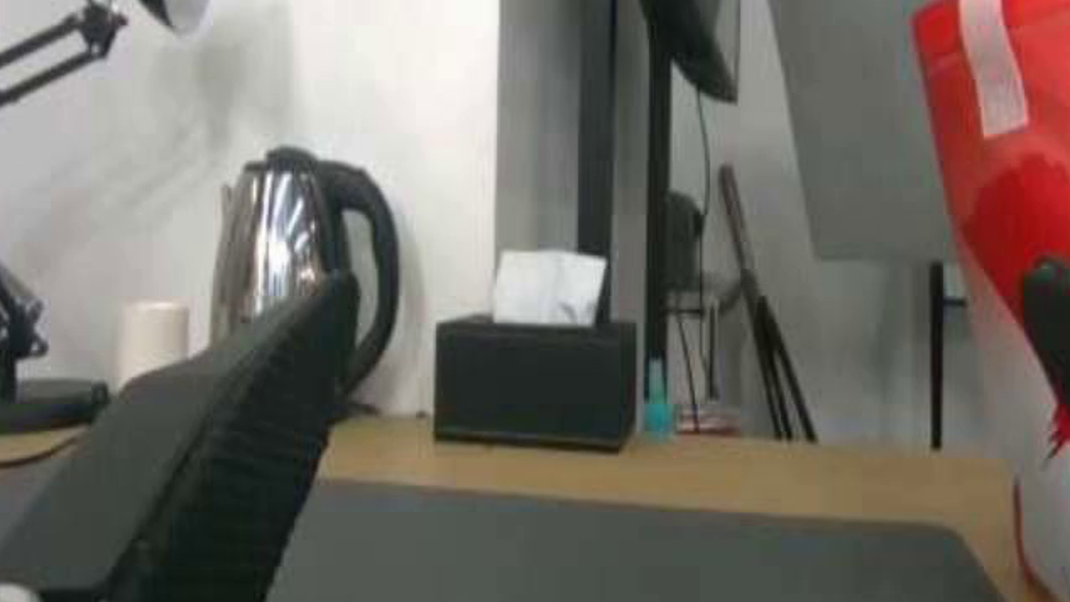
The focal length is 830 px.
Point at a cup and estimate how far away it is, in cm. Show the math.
Location: (154, 333)
Edges: (117, 344), (186, 344)
Size in pixels = 186 - 117 = 69 px
Actual size ~ 6.9 cm
Distance = focal length * actual size / size in pixels = 830 * 6.9 / 69 = 83.0 cm
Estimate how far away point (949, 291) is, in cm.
270.7
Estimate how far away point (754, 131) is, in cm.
325.7
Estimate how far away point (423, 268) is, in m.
1.004
